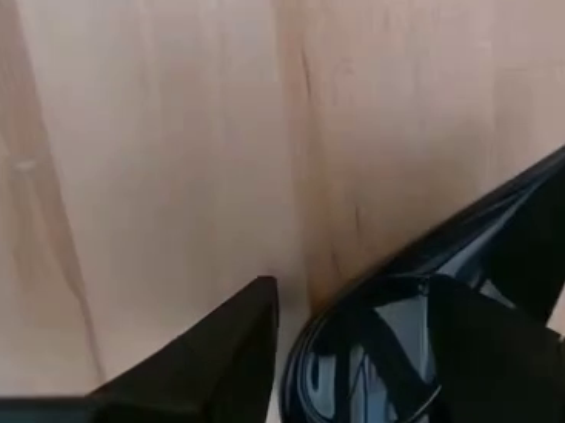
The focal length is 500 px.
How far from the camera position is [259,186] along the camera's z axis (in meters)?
0.104

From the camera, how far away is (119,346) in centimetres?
10.7

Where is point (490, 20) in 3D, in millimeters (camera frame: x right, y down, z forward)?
(44, -40, 103)

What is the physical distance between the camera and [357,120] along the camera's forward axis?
103 millimetres

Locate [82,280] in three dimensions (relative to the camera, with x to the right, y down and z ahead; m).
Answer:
(-0.040, 0.014, 0.103)

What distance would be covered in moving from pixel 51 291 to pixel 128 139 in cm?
3.5

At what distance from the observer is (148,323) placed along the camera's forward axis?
107 mm

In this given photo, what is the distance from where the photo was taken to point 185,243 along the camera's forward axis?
0.342 feet

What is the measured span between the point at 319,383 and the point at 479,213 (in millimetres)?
52

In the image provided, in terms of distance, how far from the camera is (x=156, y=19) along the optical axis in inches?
3.70

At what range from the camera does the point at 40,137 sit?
0.096 m

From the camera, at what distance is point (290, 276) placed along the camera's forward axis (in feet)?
0.357

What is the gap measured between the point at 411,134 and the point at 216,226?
0.046 m

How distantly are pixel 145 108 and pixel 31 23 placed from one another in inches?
0.94

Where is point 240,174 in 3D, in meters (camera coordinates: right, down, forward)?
(-0.008, -0.008, 0.103)

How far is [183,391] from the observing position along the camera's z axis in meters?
0.061

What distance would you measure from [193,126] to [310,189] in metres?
0.027
